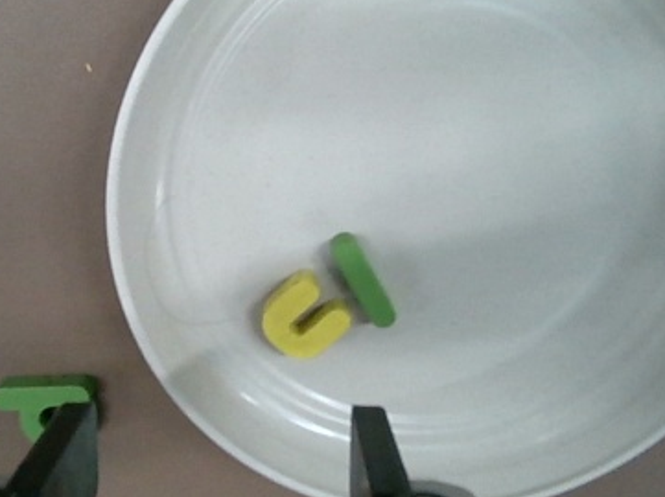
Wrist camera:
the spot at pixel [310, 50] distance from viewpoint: 7.9 inches
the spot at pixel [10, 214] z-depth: 8.4 inches
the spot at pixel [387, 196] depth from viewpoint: 8.7 inches
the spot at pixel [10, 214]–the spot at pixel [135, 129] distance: 2.4 inches
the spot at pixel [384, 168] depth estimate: 8.5 inches
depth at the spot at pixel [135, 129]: 7.2 inches
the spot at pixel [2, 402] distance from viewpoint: 9.0 inches
